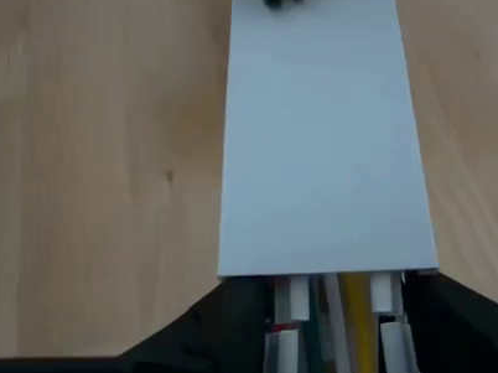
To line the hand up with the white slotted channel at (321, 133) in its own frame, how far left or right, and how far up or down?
0.1 inches to the left, 1.5 inches up

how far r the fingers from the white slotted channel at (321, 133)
roughly 1.5 inches

